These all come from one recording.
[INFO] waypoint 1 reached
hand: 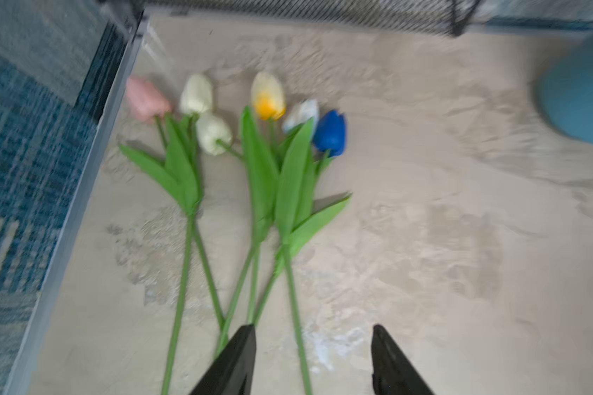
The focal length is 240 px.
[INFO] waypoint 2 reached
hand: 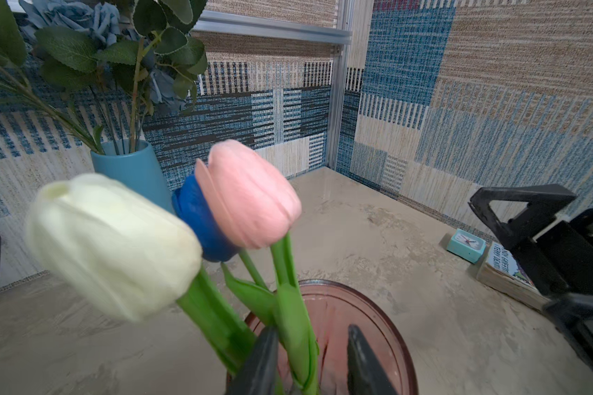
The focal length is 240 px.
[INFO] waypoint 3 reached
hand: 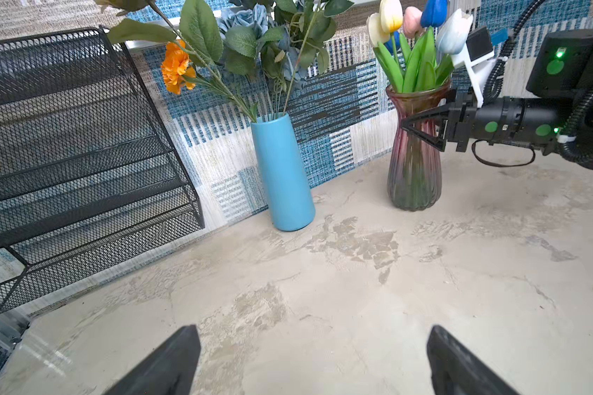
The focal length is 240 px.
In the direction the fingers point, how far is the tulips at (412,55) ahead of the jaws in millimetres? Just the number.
357
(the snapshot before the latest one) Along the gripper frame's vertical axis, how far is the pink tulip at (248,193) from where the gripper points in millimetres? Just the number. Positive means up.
+50
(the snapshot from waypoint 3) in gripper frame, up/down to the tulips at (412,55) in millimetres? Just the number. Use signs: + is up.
+117
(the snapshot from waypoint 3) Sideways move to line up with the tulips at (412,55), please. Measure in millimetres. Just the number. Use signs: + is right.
+163
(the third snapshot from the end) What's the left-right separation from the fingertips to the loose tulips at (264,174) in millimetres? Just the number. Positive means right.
-40
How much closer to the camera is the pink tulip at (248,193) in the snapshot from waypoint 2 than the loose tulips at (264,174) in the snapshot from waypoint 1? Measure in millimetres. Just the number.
130
